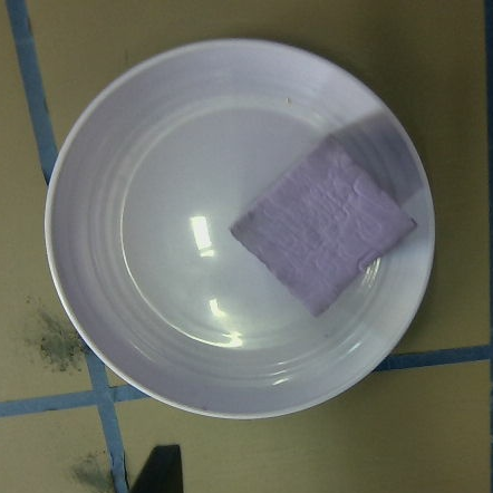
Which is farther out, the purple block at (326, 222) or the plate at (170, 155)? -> plate
